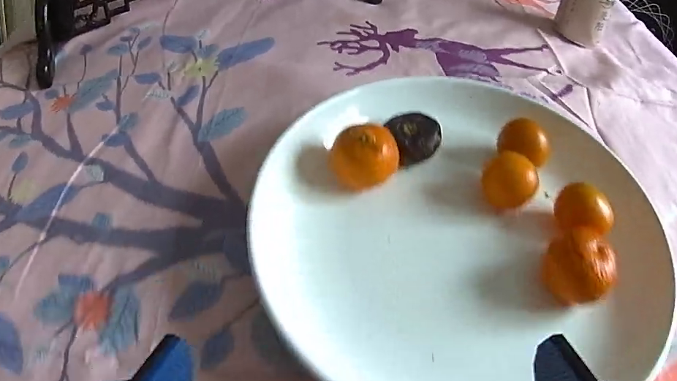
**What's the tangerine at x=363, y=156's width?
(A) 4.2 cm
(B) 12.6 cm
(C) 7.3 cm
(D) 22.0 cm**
(A) 4.2 cm

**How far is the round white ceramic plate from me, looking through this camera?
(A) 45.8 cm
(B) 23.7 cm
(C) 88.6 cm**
(B) 23.7 cm

